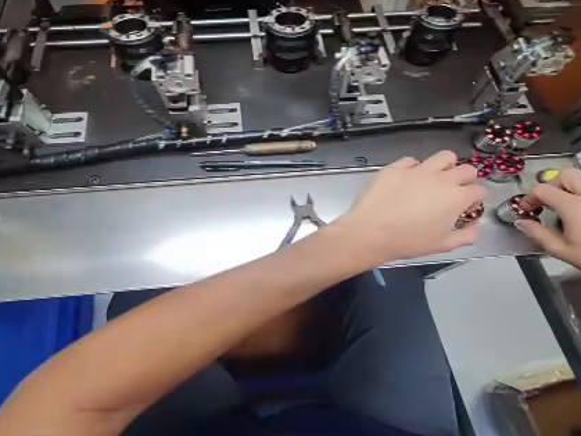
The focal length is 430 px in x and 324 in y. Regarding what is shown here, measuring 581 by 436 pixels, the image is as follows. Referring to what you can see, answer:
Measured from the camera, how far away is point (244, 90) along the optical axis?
0.544 metres

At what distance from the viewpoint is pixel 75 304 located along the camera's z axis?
1008 mm

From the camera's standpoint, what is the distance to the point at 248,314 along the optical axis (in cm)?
33.3

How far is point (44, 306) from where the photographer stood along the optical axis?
1.001m

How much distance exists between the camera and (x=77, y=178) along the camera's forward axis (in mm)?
490

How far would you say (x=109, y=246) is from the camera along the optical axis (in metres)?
1.037

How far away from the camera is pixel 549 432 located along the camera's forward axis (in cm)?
94.3

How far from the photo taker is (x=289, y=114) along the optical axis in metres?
0.522

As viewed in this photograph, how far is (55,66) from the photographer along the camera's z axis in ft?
1.813

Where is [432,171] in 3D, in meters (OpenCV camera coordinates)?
(0.125, -0.055, 0.373)
